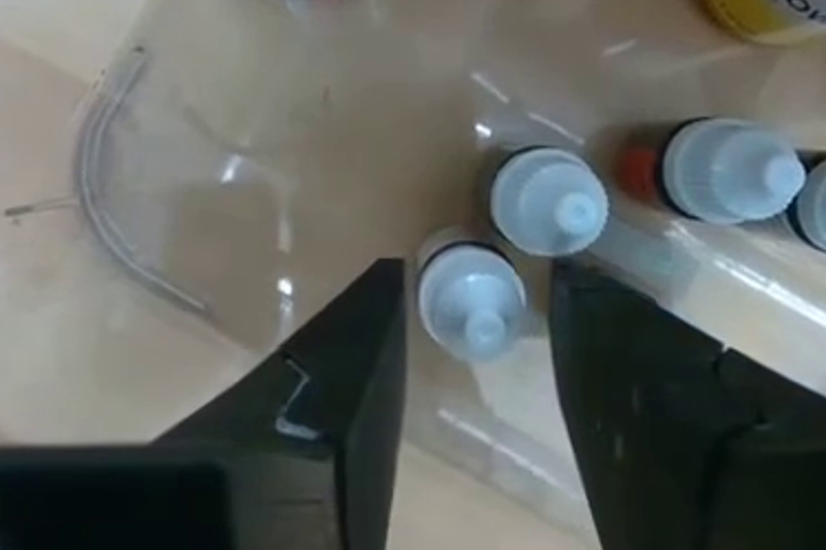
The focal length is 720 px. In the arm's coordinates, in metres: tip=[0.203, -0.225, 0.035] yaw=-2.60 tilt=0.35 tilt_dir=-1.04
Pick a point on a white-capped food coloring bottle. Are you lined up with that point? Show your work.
White-capped food coloring bottle: at (469, 297)
Spot straight below the gripper: (491, 300)
Error right in the picture ~ -0.003 m
Error up in the picture ~ 0.001 m
Picture right, in the arm's axes = (cos(yaw), sin(yaw)) = (cos(-2.60), sin(-2.60)) = (-0.857, -0.516)
Picture up, in the arm's axes = (-sin(yaw), cos(yaw)) = (0.516, -0.857)
Move = error right * picture right + error up * picture up = -0.003 * (-0.857, -0.516) + 0.001 * (0.516, -0.857) = (0.003, 0.001) m
Goal = tip + move = (0.203, -0.225) + (0.003, 0.001) = (0.206, -0.224) m
Length of the move = sqrt(0.003**2 + 0.001**2) = 0.003 m
Lined up (within 0.02 m)? 0.003 < 0.02, so yes
